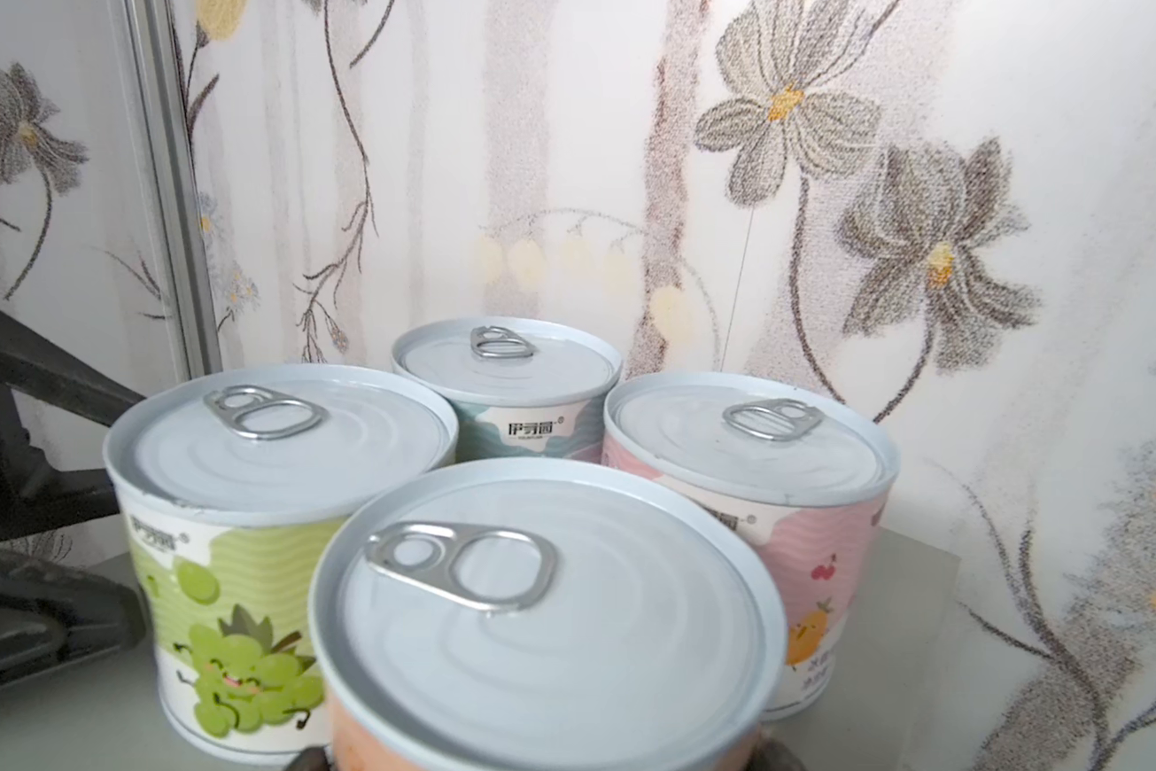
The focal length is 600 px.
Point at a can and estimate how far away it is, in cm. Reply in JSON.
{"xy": [548, 624], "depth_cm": 9.2}
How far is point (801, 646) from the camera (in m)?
0.148
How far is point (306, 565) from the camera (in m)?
0.119
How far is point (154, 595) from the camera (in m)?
0.126
